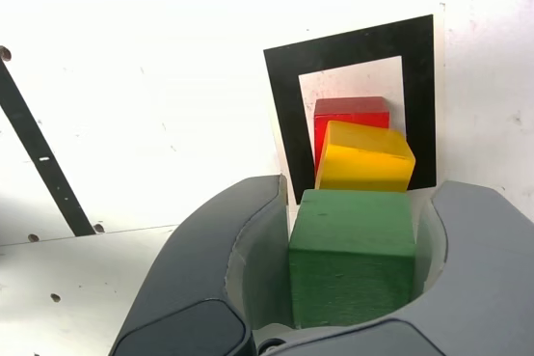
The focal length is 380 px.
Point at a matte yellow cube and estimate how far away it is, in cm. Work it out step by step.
Location: (364, 157)
Endpoints: (321, 154), (413, 168)
Size in the image = sqrt((413 - 321)**2 + (168 - 154)**2) = 93 px
Real size ~ 4.1 cm
Distance = focal length * real size / size in the image = 380 * 4.1 / 93 = 16.8 cm
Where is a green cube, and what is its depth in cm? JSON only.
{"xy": [357, 285], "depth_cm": 12.2}
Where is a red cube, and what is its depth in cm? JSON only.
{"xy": [362, 111], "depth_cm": 20.4}
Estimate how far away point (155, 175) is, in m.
0.28
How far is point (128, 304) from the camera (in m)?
0.35
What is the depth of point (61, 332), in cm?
37.7
